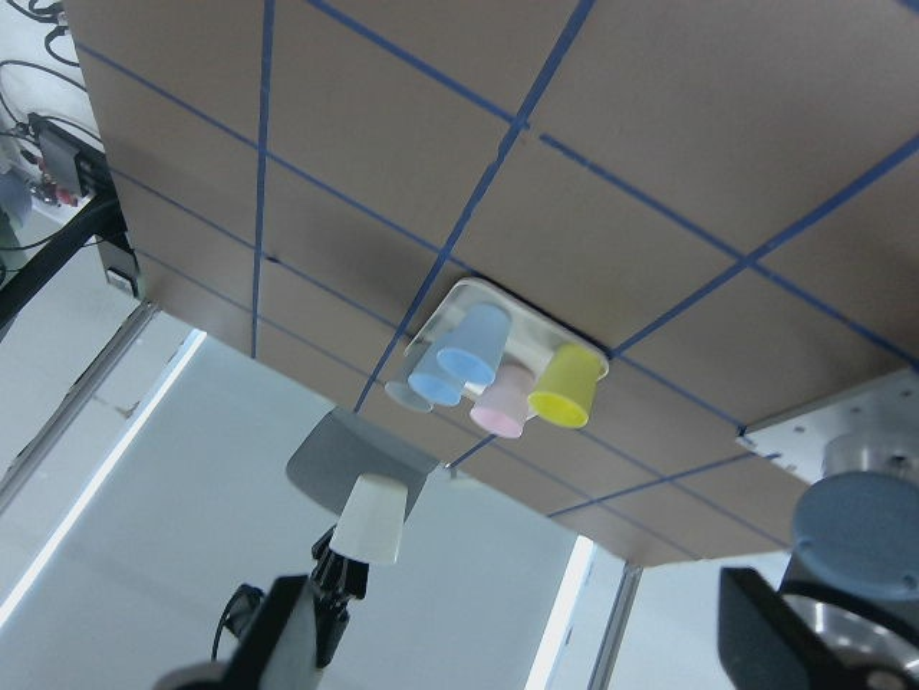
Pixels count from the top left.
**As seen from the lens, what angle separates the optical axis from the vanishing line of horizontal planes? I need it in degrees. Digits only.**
27

